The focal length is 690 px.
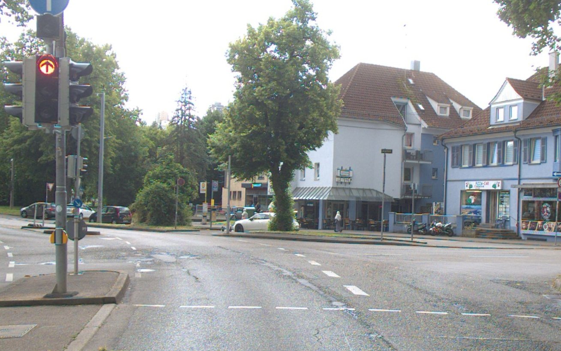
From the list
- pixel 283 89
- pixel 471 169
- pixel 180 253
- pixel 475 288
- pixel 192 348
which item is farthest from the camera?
pixel 471 169

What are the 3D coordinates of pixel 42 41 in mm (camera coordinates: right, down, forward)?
(-3238, -1736, 9763)

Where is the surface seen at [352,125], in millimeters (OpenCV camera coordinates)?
(5922, -3973, 57023)

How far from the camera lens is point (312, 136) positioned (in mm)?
38864

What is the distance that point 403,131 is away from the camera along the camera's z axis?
58.1m

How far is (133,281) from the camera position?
13.5 metres

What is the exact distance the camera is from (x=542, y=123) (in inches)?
1752

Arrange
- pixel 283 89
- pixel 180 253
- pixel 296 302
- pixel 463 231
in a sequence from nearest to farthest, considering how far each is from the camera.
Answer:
pixel 296 302
pixel 180 253
pixel 283 89
pixel 463 231

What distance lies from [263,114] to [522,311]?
3042 cm

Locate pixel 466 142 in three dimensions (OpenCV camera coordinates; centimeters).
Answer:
(1425, -245, 5225)

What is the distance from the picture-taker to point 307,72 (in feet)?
121

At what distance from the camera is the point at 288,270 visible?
1629 cm

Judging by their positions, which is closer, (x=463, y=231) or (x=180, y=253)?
(x=180, y=253)

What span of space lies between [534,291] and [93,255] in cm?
1247

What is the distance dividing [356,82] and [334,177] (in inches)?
380

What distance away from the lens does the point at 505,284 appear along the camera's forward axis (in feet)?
48.8

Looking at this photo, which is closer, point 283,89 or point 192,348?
point 192,348

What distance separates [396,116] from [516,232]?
16483mm

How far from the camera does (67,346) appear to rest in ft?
23.8

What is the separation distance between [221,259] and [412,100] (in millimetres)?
45959

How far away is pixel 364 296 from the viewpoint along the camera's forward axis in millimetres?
11619

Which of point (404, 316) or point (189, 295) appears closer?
point (404, 316)

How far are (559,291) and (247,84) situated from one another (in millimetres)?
25557
